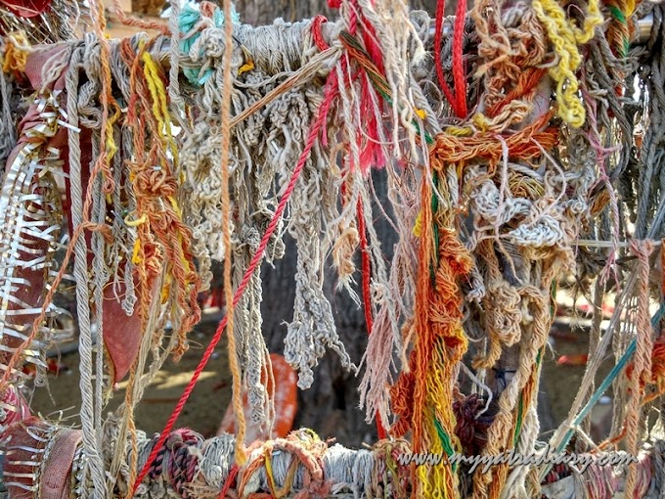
Camera-to-point (511, 273) range (metres)?
Close to 0.772 m.

How far is the thin twine seen at (251, 268) from me, looking through this camera (metres)?
Its depth is about 0.782 m.

camera distance: point (608, 105) less than point (40, 12)? (yes/no)
yes

distance the thin twine seen at (251, 268) and point (511, 273)
Use metres.
0.221 m

